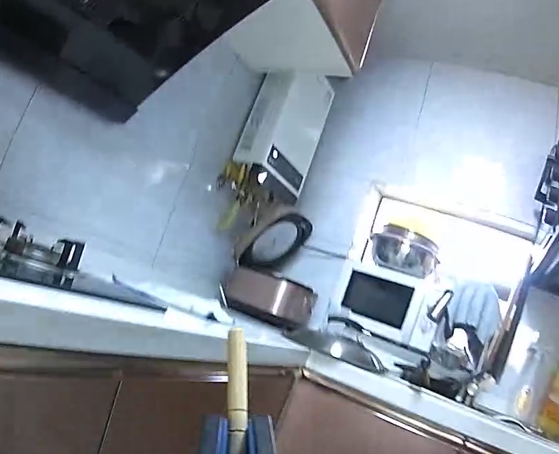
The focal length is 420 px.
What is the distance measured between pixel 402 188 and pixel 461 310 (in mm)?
639

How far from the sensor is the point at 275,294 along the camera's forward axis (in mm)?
1414

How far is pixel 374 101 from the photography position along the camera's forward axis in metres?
1.84

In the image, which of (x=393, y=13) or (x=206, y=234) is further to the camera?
(x=393, y=13)

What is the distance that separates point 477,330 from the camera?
118.3 centimetres

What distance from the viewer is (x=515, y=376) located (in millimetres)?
1239

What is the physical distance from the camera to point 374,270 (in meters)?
1.57

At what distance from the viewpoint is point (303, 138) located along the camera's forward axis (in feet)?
5.33

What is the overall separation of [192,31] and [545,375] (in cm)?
146.5

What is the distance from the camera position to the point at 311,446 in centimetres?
92.7

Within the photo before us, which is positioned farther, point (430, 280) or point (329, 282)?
point (329, 282)

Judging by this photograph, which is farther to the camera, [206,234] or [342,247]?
[342,247]

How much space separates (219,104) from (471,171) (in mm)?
1005

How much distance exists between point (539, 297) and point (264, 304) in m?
1.00

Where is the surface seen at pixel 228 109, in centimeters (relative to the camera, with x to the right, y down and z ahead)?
(-17.0, -42.0, 144.0)

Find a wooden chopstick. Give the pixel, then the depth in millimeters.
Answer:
(235, 375), 125 millimeters

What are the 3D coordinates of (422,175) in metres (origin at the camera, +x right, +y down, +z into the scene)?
(0.585, -0.228, 1.654)

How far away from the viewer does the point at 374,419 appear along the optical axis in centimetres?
89.2
